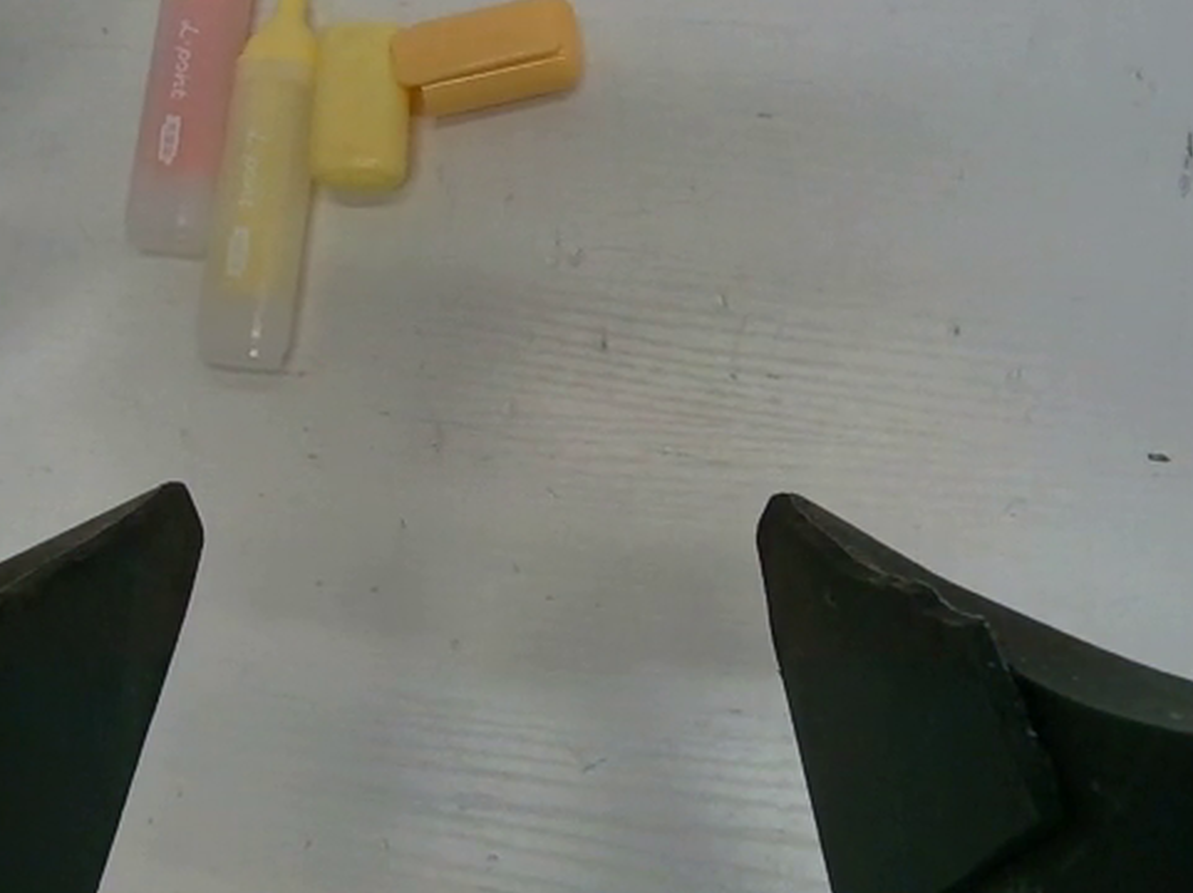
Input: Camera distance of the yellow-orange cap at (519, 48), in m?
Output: About 0.232 m
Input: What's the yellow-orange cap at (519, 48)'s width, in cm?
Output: About 2.2 cm
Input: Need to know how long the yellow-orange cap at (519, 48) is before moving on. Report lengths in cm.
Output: About 4.5 cm
